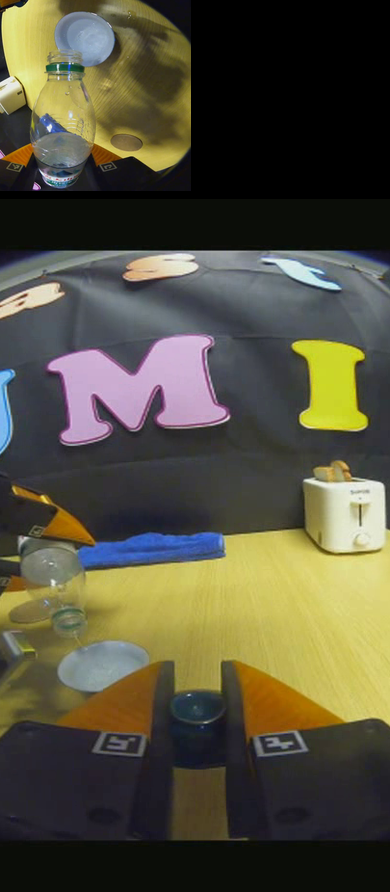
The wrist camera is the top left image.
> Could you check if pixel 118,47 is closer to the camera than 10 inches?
yes
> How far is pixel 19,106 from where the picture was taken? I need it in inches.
17.3 inches or so.
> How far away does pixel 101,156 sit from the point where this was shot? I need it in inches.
It's about 3.5 inches away.
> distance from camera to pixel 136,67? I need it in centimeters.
Estimated at 12.6 centimeters.
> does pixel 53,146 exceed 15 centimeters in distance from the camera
no
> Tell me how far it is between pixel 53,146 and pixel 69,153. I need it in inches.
Approximately 0.6 inches.
